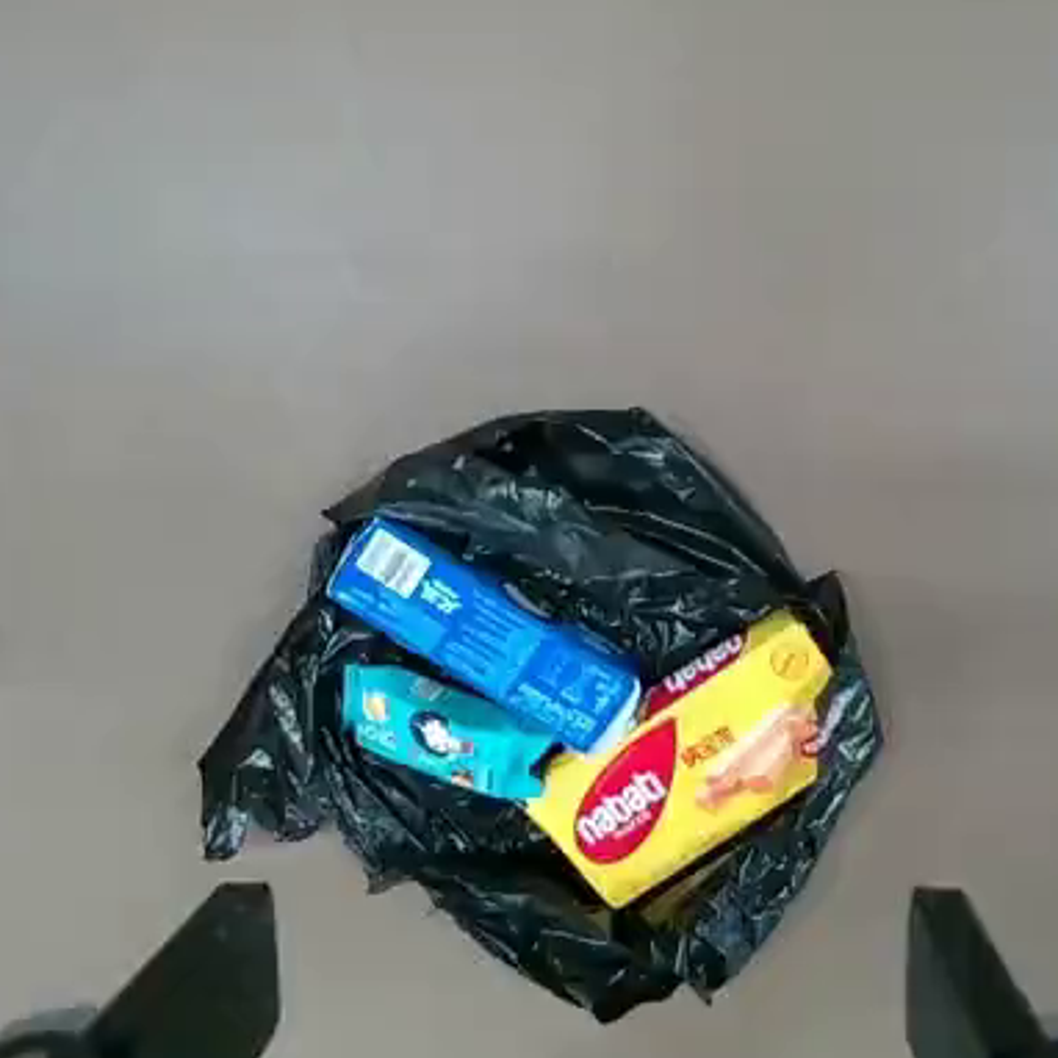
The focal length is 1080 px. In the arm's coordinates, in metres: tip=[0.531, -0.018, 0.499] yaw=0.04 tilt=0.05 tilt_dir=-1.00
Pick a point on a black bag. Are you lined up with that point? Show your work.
Black bag: at (616, 530)
Going straight down, the gripper lands at: (632, 504)
Error right in the picture ≈ -0.008 m
Error up in the picture ≈ -0.009 m
Picture right, in the arm's axes = (cos(yaw), sin(yaw)) = (cos(0.04), sin(0.04)) = (0.999, 0.040)
Picture up, in the arm's axes = (-sin(yaw), cos(yaw)) = (-0.040, 0.999)
Move = error right × picture right + error up × picture up = -0.008 × (0.999, 0.040) + (-0.009) × (-0.040, 0.999) = (-0.008, -0.009) m
Goal = tip + move = (0.531, -0.018) + (-0.008, -0.009) = (0.523, -0.027) m
Length of the move = √((-0.008)² + (-0.009)²) = 0.012 m
Lined up (within 0.02 m)? 0.012 < 0.02, so yes
